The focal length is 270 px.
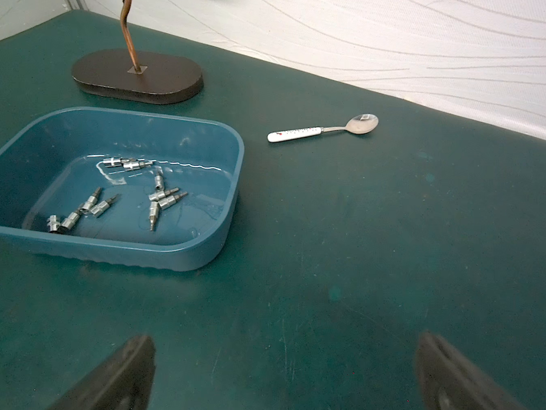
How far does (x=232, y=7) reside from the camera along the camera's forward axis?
0.536m

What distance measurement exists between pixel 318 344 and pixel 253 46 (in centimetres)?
54.2

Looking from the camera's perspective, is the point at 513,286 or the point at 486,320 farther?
the point at 513,286

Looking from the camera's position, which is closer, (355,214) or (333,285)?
(333,285)

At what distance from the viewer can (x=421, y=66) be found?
1.554 ft

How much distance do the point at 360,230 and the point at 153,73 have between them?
1.428ft

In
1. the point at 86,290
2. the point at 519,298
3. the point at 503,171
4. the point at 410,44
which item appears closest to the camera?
the point at 86,290

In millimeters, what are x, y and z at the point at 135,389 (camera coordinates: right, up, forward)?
(-43, -53, 87)

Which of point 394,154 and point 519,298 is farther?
point 394,154

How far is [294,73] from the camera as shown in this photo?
0.565 m

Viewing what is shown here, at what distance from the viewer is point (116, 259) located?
0.274 meters

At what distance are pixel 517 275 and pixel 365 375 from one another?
0.224 metres

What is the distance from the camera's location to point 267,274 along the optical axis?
29.8cm

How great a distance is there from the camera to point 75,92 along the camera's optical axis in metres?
0.476

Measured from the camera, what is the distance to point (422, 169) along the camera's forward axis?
41.7 centimetres

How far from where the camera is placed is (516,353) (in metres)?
0.267

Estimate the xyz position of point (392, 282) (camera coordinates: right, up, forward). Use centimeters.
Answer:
(13.2, -7.9, 30.3)

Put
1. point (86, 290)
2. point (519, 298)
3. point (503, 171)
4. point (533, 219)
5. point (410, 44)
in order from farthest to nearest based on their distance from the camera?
point (410, 44) > point (503, 171) > point (533, 219) > point (519, 298) > point (86, 290)

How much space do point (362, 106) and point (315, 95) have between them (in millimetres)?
90

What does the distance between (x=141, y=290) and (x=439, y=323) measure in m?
0.304

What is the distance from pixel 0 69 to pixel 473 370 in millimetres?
757

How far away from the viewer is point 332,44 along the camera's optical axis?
509 millimetres

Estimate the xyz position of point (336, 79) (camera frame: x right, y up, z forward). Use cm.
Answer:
(13.1, 24.0, 55.1)
